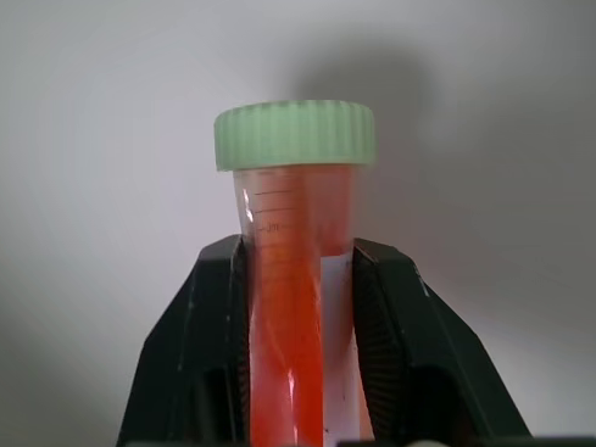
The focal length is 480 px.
How far is the green cap near (x=295, y=137) from me, looking through this camera (cm)? Just the number. 8.5
Please tell me whether point (x=516, y=90) or point (x=211, y=379) is farther from the camera. point (x=516, y=90)
Is point (x=190, y=283) or is point (x=408, y=98) the farther one from the camera? point (x=408, y=98)
Tell me the distance between the camera and point (x=344, y=446). (Unit: cm) Just the number. 5.7
